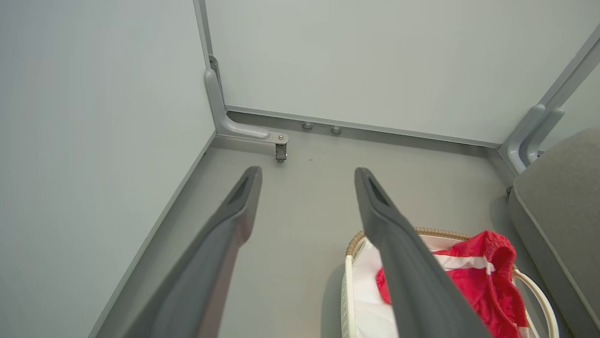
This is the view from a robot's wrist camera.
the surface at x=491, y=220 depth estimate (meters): 0.653
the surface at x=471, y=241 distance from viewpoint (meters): 0.408
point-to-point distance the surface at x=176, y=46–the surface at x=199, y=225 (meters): 0.403
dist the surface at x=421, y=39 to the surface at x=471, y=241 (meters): 0.511
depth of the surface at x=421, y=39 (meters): 0.607
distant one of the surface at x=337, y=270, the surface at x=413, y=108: surface at x=413, y=108
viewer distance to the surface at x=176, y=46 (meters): 0.468
